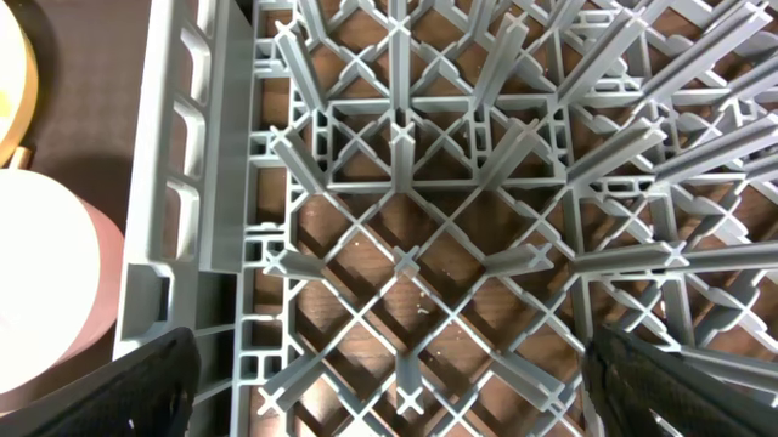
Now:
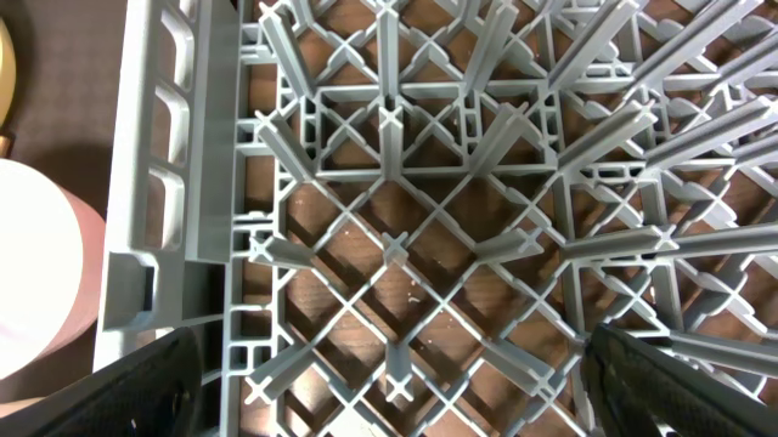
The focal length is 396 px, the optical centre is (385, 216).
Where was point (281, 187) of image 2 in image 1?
[293, 199]
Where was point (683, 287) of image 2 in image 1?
[694, 301]
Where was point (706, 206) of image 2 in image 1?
[717, 221]
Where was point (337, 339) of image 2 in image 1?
[346, 350]
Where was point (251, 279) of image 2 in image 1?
[261, 289]
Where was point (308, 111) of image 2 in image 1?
[320, 124]
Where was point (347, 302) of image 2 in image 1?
[357, 313]
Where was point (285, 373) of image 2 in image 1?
[296, 384]
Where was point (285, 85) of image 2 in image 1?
[297, 99]
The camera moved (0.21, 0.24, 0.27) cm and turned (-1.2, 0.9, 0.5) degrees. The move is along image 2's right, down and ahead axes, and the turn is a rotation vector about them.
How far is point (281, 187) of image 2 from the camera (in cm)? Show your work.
In image 1: (293, 199)
Lens distortion: small
Without the rotation = (293, 199) rotated by (1.2, -0.9, -0.5) degrees = (286, 191)
Shift in x = 286 - 281 = 5 px, too small to triangulate
Depth by eye: about 24.0 cm
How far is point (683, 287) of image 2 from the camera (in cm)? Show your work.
In image 1: (694, 301)
Lens distortion: small
Without the rotation = (694, 301) rotated by (1.2, -0.9, -0.5) degrees = (684, 289)
Shift in y = 289 - 287 = 2 px, too small to triangulate
Depth by eye: about 23.3 cm
